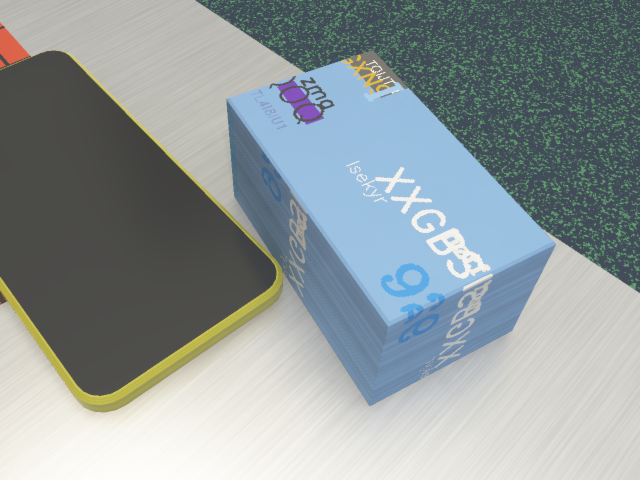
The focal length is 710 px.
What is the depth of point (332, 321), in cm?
20.6
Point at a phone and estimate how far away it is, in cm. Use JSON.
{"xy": [113, 239], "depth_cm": 22.8}
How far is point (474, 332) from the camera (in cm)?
20.5
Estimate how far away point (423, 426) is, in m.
0.203
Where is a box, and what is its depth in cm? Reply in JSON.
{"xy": [381, 221], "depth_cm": 18.8}
